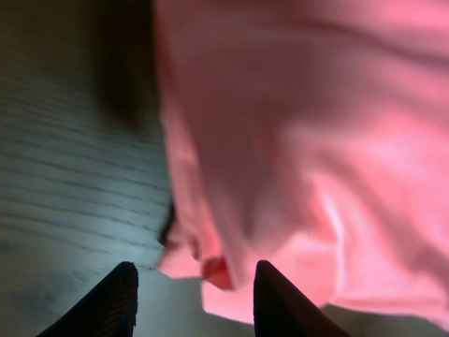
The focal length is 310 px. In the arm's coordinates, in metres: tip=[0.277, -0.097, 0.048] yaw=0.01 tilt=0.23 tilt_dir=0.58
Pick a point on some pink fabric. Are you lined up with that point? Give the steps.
Pink fabric: pixel (325, 92)
Where the gripper would land: (164, 197)
Offset right in the picture: about 0.069 m
Offset up in the picture: about 0.052 m
Picture right, in the arm's axes = (cos(yaw), sin(yaw)) = (cos(0.01), sin(0.01)) = (1.000, 0.010)
Picture up, in the arm's axes = (-sin(yaw), cos(yaw)) = (-0.010, 1.000)
Move = offset right * picture right + offset up * picture up = 0.069 * (1.000, 0.010) + 0.052 * (-0.010, 1.000) = (0.068, 0.053) m
New position = tip + move = (0.277, -0.097) + (0.068, 0.053) = (0.345, -0.044) m
Length of the move = sqrt(0.068^2 + 0.053^2) = 0.086 m
Lined up (within 0.02 m)? 0.086 >= 0.02, so no
